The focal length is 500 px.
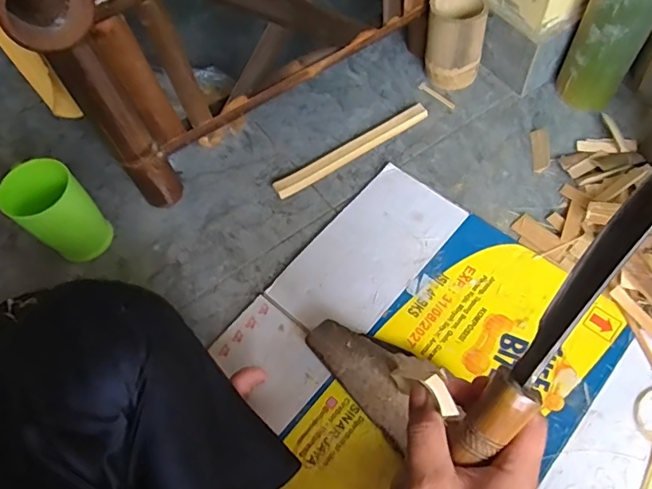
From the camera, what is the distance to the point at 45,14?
49.2cm

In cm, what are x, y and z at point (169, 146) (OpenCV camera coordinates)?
(-21.1, -13.1, 69.3)

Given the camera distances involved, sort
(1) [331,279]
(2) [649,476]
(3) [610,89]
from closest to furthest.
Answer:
(2) [649,476]
(1) [331,279]
(3) [610,89]

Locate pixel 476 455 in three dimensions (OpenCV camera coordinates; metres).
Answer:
(0.092, 0.130, 0.300)

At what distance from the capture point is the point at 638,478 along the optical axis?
52.4cm

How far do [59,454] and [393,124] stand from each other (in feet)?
2.025

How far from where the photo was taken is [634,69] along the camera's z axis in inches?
30.54

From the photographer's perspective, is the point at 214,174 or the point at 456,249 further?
the point at 214,174

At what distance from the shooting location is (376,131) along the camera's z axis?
784 mm

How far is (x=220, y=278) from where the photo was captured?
0.698 meters

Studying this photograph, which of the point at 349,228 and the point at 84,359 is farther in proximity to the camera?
the point at 349,228

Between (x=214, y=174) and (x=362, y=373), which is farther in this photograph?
(x=214, y=174)

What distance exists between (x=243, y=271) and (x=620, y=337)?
49.4 cm

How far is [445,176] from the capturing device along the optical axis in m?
0.751

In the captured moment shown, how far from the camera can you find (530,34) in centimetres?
74.3

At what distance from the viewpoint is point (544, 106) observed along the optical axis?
801mm

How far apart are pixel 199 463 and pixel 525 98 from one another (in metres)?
0.719

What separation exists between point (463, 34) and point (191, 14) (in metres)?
0.527

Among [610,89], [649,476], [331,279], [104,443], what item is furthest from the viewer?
[610,89]

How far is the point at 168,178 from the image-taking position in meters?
0.735

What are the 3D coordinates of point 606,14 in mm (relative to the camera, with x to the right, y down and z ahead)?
(375, -306, 673)

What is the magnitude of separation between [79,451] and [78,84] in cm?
38.9

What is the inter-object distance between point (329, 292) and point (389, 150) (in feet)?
0.848
